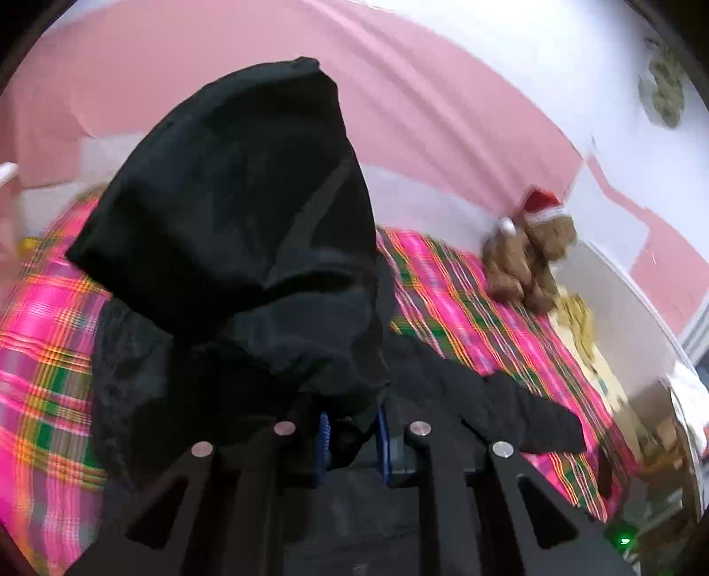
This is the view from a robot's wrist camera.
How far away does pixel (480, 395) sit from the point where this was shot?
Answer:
Maybe 14.3 in.
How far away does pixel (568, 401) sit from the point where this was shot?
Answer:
Maybe 19.8 in.
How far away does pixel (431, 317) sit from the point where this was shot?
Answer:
Maybe 21.8 in.
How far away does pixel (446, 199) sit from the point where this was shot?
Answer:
Maybe 29.9 in.
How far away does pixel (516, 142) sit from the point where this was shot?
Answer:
Maybe 25.2 in.
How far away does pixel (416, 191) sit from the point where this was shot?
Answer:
Maybe 28.8 in.
